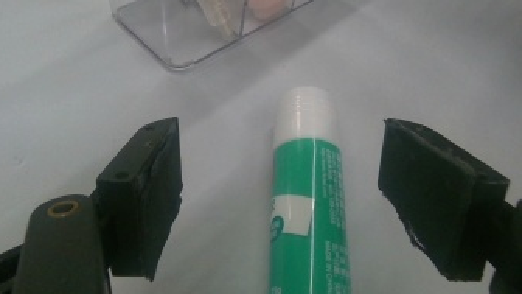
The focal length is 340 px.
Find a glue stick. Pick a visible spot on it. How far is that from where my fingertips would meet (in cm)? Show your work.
Where the fingertips would meet: at (275, 159), depth ≈ 11.4 cm
Glue stick: at (309, 207), depth ≈ 10.6 cm
Ahead = object depth - fingertip depth = 10.6 - 11.4 = -0.8 cm
Right of the fingertips ≈ 1.0 cm
Down from the fingertips ≈ 1.5 cm
Straight-line distance = √(ahead² + right² + down²) = √((-0.8)² + 1.0² + 1.5²) = 2.0 cm
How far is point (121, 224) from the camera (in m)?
0.067
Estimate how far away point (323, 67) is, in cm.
17.9
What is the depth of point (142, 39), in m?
0.171
